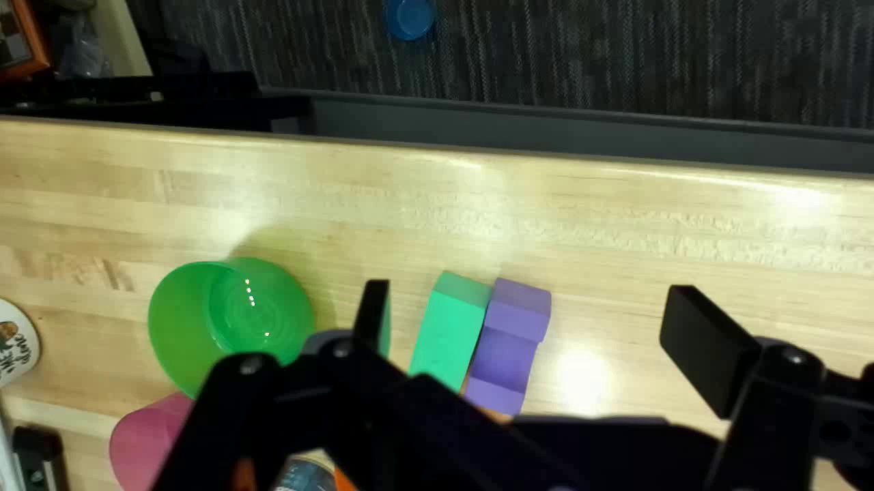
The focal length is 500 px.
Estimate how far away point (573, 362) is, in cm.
34.2
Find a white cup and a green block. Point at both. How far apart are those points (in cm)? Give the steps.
White cup: pixel (19, 341), depth ≈ 44.4 cm
Green block: pixel (459, 295), depth ≈ 31.3 cm
Gap across the image ≈ 38.8 cm
Depth gap = 44.4 - 31.3 = 13.1 cm
Distance = √(gap across the image² + depth gap²) = √(38.8² + 13.1²) = 41.0 cm
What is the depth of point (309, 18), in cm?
130.5
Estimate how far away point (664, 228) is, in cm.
30.2
